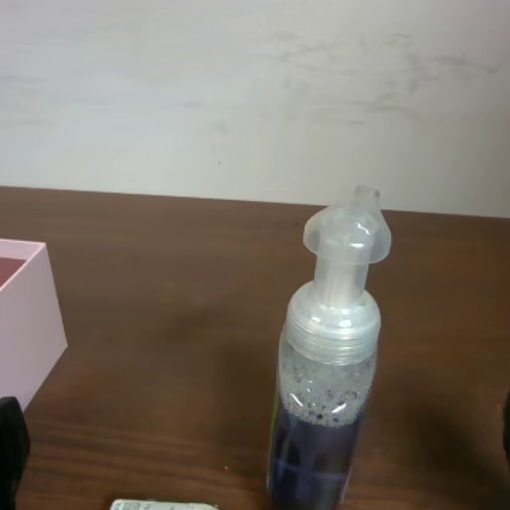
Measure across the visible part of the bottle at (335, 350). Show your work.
Actual size ≈ 4.1 cm
Endpoints: (279, 343), (376, 355)
Size in the image = √((376 − 279)² + (355 − 343)²) = 98 px
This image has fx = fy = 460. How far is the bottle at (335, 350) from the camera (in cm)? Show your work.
Distance = focal length × actual size / size in the image = 460 × 4.1 / 98 = 19.2 cm
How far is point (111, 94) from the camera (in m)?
0.576
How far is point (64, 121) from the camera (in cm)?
59.8
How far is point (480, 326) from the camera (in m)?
0.408
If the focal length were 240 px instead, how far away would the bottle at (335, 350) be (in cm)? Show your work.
Distance = focal length × actual size / size in the image = 240 × 4.1 / 98 = 10.0 cm
